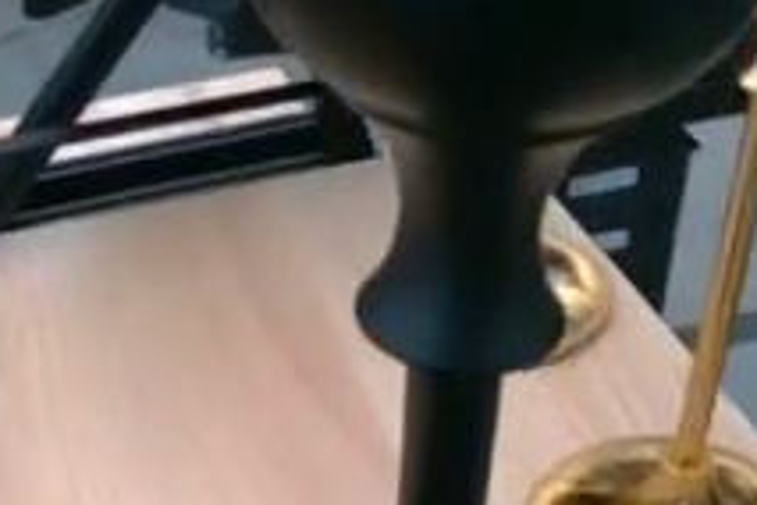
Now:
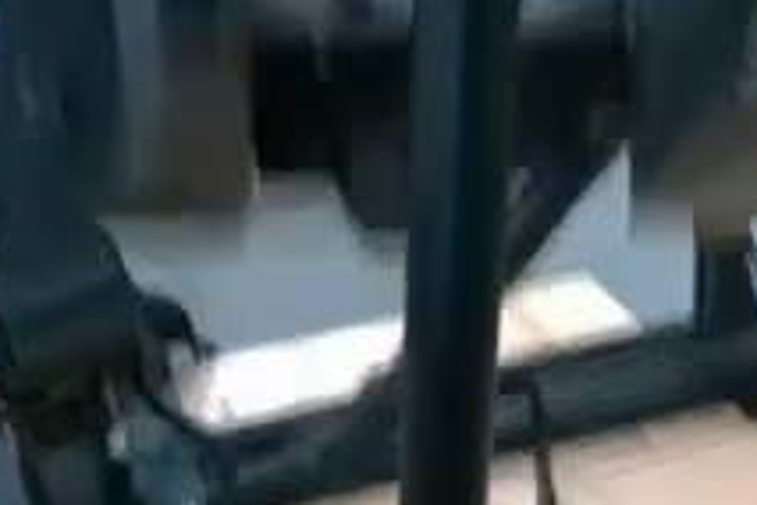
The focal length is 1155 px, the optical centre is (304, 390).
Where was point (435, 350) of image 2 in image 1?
moved
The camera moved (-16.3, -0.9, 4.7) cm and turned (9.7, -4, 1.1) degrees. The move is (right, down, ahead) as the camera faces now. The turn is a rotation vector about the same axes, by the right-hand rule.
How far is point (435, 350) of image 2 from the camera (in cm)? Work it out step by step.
In image 1: it moved, so can't triangulate
Depth by eye ≈ 7.8 cm
